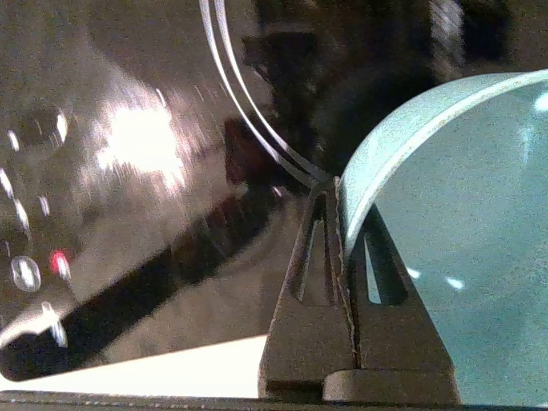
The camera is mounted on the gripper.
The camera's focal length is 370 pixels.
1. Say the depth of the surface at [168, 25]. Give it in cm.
14.3 centimetres
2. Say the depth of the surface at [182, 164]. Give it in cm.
16.6 centimetres
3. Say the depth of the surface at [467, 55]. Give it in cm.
14.6 centimetres
